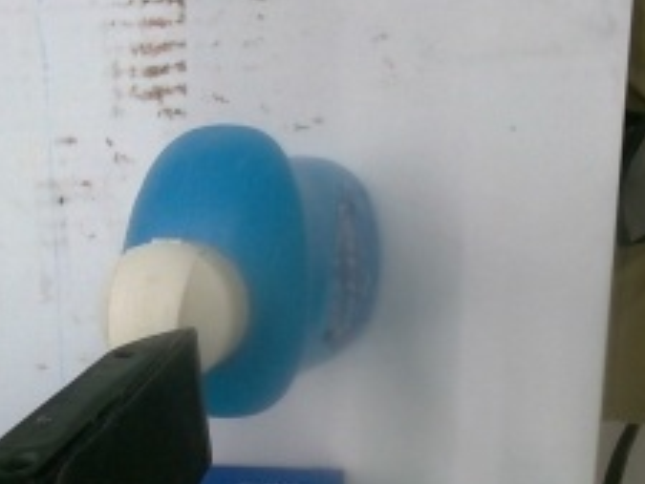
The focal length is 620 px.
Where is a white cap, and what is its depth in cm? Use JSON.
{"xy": [176, 305], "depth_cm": 13.7}
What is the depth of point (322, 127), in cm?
31.7
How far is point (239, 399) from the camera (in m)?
0.17
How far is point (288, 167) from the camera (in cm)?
17.8
